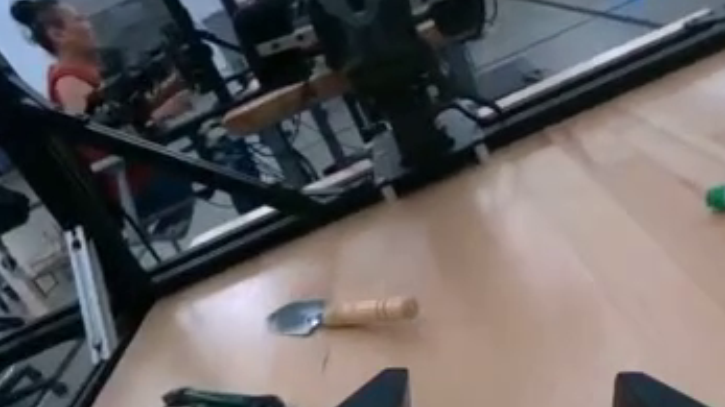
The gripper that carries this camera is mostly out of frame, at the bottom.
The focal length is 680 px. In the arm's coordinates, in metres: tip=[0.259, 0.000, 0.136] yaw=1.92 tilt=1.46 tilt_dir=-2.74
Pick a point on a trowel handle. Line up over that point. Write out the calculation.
Trowel handle: at (387, 309)
Going straight down, the gripper lands: below the picture
Gap right in the picture ~ -0.119 m
Gap up in the picture ~ 0.315 m
Picture right, in the arm's axes = (cos(yaw), sin(yaw)) = (cos(1.92), sin(1.92)) = (-0.342, 0.940)
Picture up, in the arm's axes = (-sin(yaw), cos(yaw)) = (-0.940, -0.342)
Move = gap right * picture right + gap up * picture up = -0.119 * (-0.342, 0.940) + 0.315 * (-0.940, -0.342) = (-0.255, -0.220) m
Goal = tip + move = (0.259, 0.000) + (-0.255, -0.220) = (0.004, -0.220) m
Length of the move = sqrt((-0.255)**2 + (-0.220)**2) = 0.337 m
Lined up before moving (within 0.02 m)? 0.337 >= 0.02, so no
